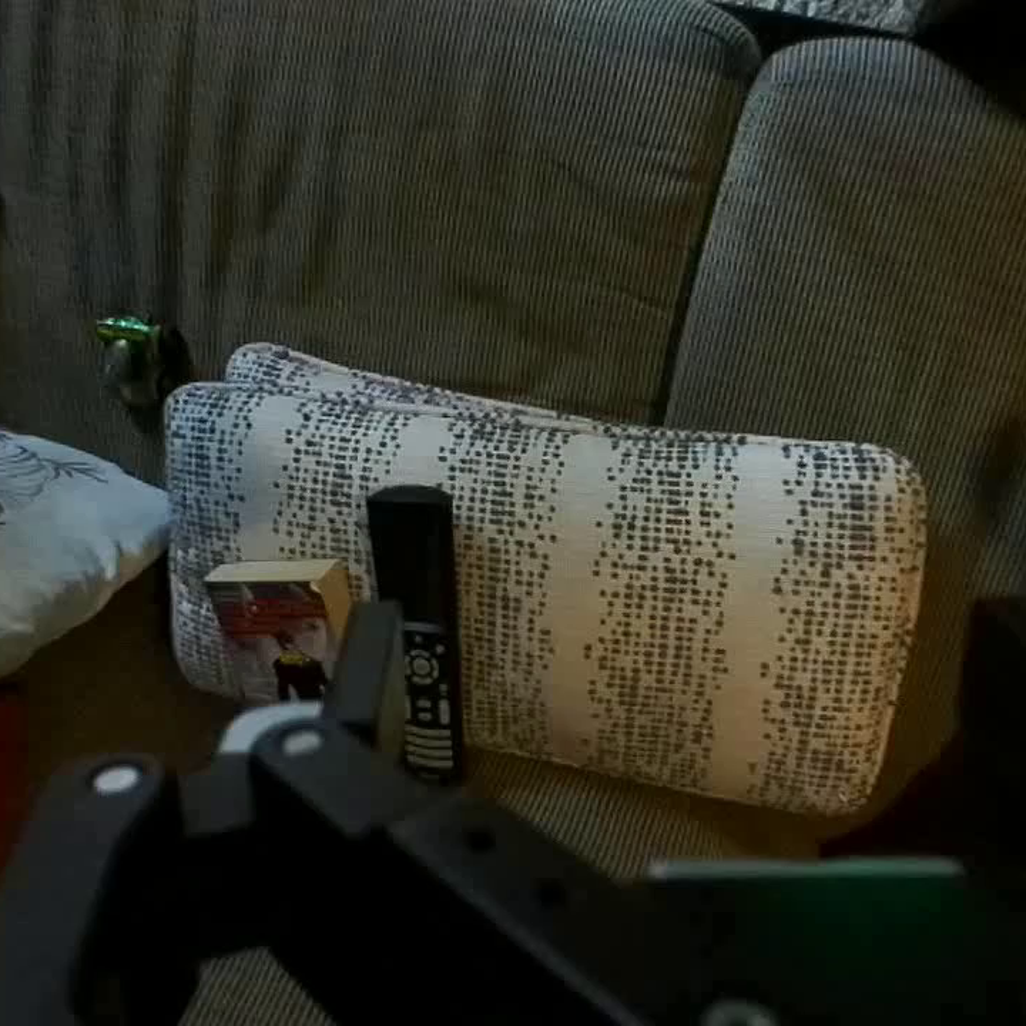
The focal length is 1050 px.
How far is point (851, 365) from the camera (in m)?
0.781
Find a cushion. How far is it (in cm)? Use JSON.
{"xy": [690, 565], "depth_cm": 70.0}
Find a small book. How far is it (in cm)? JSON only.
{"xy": [278, 596], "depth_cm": 74.1}
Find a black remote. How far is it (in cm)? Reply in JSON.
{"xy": [411, 508], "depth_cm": 70.3}
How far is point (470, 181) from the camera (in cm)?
84.2
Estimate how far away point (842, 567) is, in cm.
68.6
